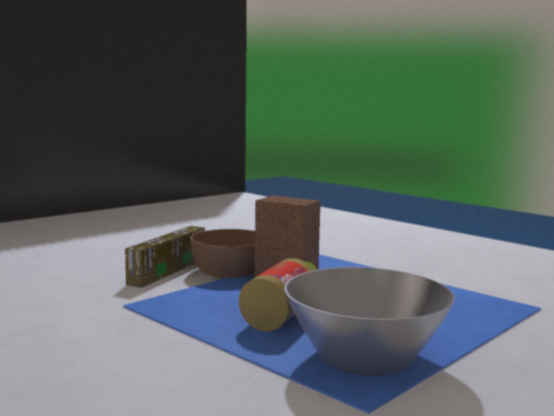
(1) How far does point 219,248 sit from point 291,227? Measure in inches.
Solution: 4.1 in
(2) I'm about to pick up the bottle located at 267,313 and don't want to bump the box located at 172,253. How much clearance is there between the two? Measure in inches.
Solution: 6.8 in
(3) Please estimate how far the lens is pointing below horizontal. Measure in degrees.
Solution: 10°
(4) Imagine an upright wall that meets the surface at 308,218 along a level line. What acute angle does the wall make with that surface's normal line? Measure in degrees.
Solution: 90°
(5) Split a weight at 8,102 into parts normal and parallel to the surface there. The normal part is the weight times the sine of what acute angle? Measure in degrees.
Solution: 0°
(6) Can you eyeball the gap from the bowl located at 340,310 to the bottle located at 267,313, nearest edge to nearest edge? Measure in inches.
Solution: 0.9 in
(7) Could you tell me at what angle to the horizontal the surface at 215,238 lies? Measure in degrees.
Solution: 83°
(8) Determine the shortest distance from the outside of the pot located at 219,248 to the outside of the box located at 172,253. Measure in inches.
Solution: 0.3 in
